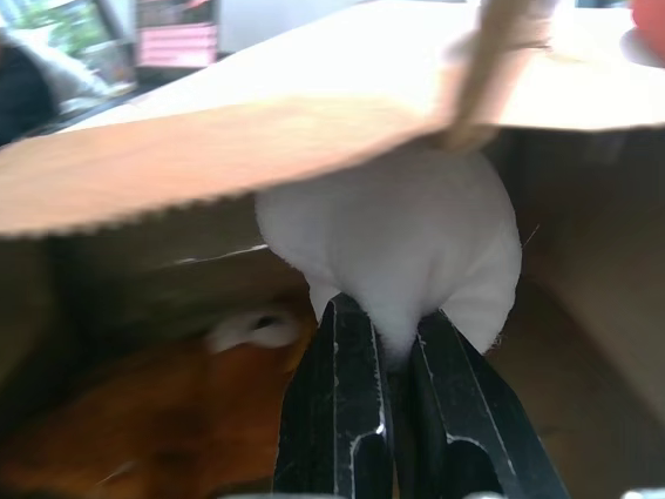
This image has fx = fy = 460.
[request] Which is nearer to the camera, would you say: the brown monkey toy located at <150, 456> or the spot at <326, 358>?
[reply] The spot at <326, 358> is nearer the lens.
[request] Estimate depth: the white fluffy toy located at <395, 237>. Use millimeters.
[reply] 82 mm.
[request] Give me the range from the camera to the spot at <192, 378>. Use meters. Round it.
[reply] Roughly 0.18 m.
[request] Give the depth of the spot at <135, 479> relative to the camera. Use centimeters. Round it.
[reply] Depth: 15 cm.
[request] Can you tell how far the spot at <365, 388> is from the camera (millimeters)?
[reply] Around 64 mm.
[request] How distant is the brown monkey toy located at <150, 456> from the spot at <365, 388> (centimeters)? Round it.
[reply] Straight line: 13 cm.
